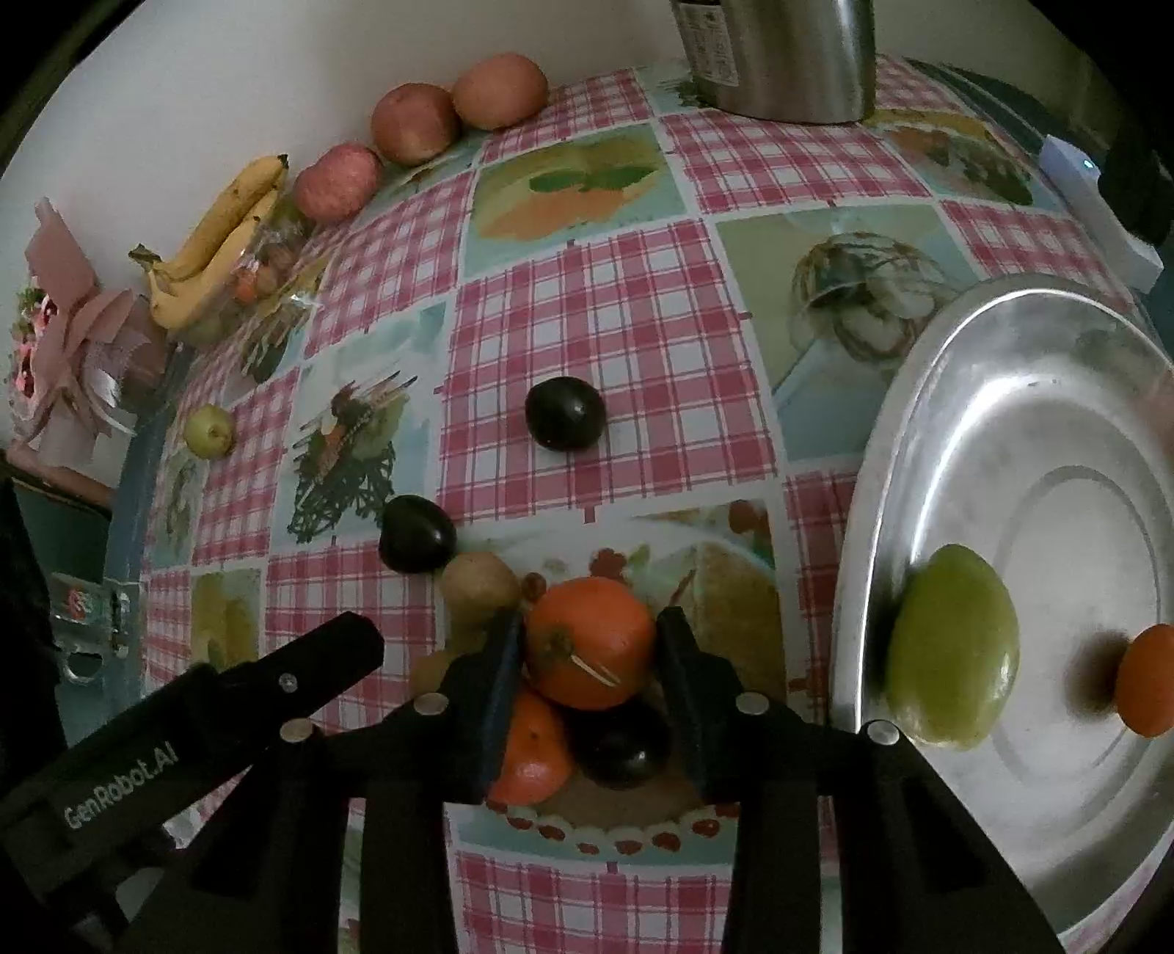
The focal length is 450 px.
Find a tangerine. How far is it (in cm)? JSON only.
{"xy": [588, 634], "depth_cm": 10.4}
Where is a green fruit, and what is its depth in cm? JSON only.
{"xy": [952, 667], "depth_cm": 7.2}
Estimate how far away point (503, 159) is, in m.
0.229
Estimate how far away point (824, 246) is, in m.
0.142
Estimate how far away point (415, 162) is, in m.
0.273
